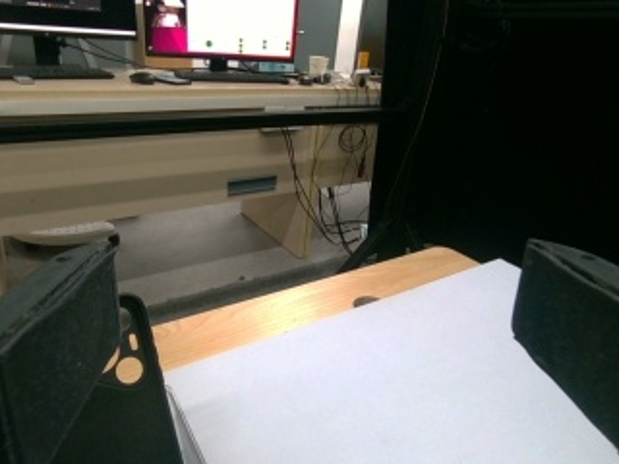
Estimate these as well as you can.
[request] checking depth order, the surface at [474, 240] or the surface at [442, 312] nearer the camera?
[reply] The surface at [442, 312]
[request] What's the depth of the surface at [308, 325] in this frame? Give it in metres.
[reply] 0.47 meters
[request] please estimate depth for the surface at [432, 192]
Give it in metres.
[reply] 1.64 meters
